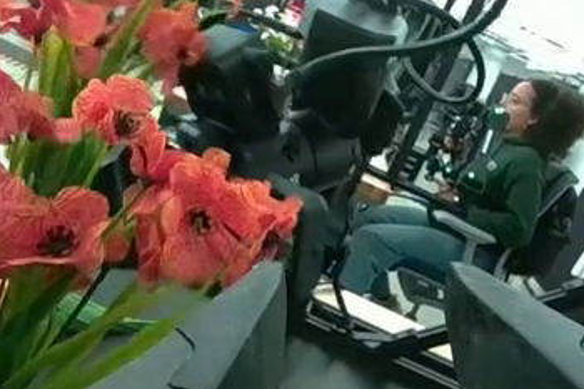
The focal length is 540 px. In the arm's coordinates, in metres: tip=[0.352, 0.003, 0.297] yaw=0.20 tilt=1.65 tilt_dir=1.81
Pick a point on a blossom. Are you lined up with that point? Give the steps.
Blossom: pixel (112, 106)
Going straight down, the gripper lands: below the picture
Gap right in the picture ≈ -0.093 m
Gap up in the picture ≈ 0.100 m
Picture right, in the arm's axes = (cos(yaw), sin(yaw)) = (cos(0.20), sin(0.20)) = (0.980, 0.199)
Picture up, in the arm's axes = (-sin(yaw), cos(yaw)) = (-0.199, 0.980)
Move = gap right × picture right + gap up × picture up = -0.093 × (0.980, 0.199) + 0.100 × (-0.199, 0.980) = (-0.111, 0.079) m
Goal = tip + move = (0.352, 0.003) + (-0.111, 0.079) = (0.241, 0.082) m
Distance to move = √((-0.111)² + 0.079²) = 0.136 m
Lined up (within 0.02 m)? 0.136 ≥ 0.02, so no
